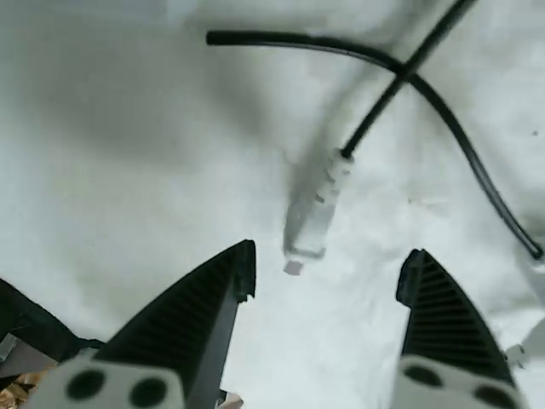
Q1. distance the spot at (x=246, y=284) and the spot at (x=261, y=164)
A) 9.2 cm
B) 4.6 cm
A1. B) 4.6 cm

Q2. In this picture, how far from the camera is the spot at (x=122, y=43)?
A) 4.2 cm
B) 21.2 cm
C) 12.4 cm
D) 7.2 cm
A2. C) 12.4 cm

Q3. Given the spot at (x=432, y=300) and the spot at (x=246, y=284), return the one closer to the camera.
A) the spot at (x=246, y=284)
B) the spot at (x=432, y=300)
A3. B) the spot at (x=432, y=300)

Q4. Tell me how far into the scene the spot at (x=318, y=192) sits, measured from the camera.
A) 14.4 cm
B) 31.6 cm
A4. A) 14.4 cm

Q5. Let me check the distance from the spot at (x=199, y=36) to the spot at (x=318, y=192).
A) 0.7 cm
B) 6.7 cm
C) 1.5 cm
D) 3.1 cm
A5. B) 6.7 cm

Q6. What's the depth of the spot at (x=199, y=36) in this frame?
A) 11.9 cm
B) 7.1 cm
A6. A) 11.9 cm

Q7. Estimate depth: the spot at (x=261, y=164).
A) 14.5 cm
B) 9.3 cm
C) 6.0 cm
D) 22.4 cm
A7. A) 14.5 cm

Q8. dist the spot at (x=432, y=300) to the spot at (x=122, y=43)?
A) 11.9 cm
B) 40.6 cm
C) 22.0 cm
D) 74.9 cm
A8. A) 11.9 cm

